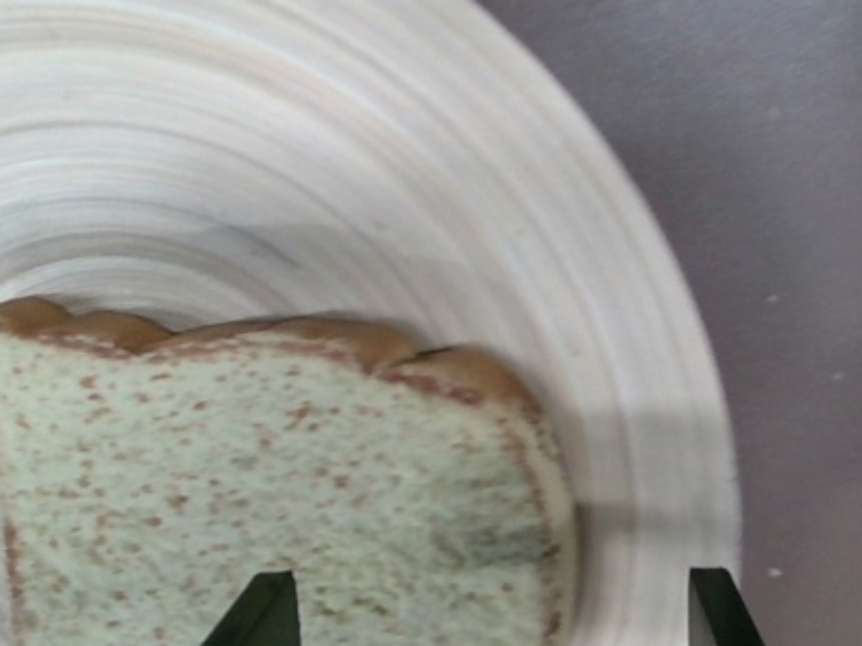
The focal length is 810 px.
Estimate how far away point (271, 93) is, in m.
0.17
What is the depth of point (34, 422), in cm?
18.4
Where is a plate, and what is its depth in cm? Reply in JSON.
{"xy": [170, 93], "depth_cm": 17.5}
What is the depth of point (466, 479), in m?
0.18
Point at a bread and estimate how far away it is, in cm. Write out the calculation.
Pixel: (170, 466)
Edges: (4, 516), (575, 557)
Apparent size = √((575 - 4)² + (557 - 516)²) = 572 px
True size ≈ 13.6 cm
Depth = focal length · true size / apparent size = 810 · 13.6 / 572 = 19.3 cm
